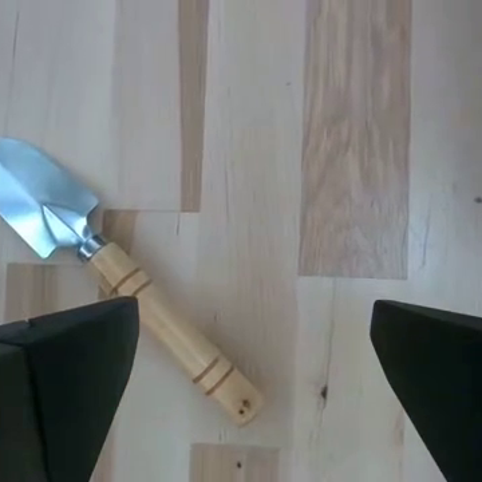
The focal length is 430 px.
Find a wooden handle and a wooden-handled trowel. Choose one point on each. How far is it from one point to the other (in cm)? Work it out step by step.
Wooden handle: pixel (225, 386), depth ≈ 17.5 cm
Wooden-handled trowel: pixel (35, 194), depth ≈ 19.3 cm
Offset in the image plane ≈ 11.6 cm
Depth offset = 19.3 - 17.5 = 1.8 cm
Distance = √(offset in the image plane² + depth offset²) = √(11.6² + 1.8²) = 11.7 cm
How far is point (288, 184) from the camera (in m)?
0.19
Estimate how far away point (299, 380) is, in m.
0.19
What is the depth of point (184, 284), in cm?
19.3
